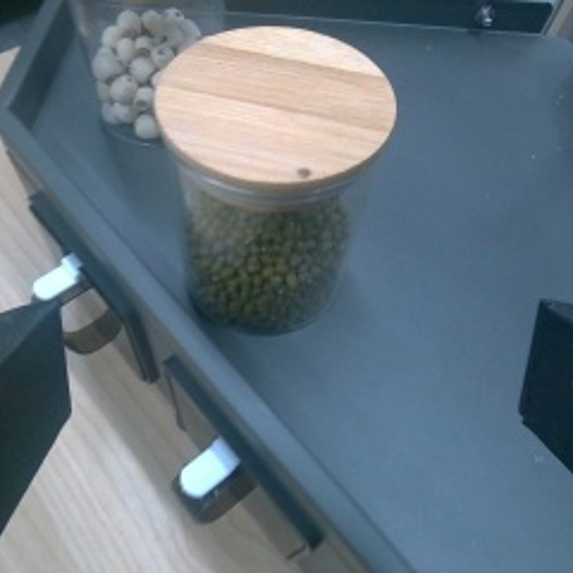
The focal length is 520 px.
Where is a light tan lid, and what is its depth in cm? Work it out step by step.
Position in the image: (273, 99)
Endpoints: (156, 109), (395, 109)
Size in the image = 395 - 156 = 239 px
Physical size ≈ 6.5 cm
Depth = focal length × physical size / size in the image = 520 × 6.5 / 239 = 14.1 cm
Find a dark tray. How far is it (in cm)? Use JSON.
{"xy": [361, 404], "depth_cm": 18.2}
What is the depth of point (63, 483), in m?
0.277
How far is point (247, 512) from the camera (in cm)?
26.9
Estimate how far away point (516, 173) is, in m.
0.239
